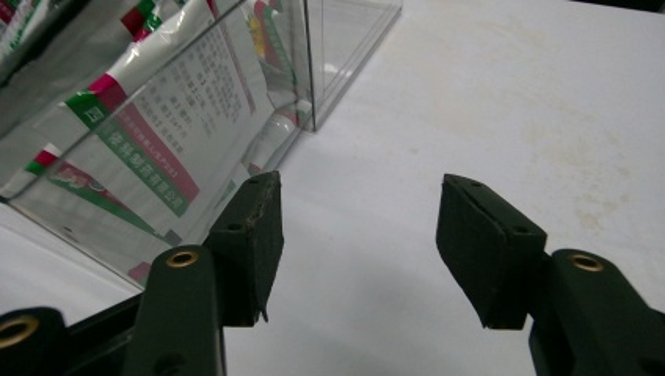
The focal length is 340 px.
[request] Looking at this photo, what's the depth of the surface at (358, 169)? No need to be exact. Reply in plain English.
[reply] I'd say 21 centimetres.
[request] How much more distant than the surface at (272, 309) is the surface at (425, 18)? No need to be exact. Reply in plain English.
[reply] About 16 centimetres further away.
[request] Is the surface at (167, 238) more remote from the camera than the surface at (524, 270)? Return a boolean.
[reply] True
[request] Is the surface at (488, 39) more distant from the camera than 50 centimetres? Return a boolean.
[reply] False
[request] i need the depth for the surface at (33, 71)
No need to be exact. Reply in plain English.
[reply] It's roughly 10 centimetres from the lens.
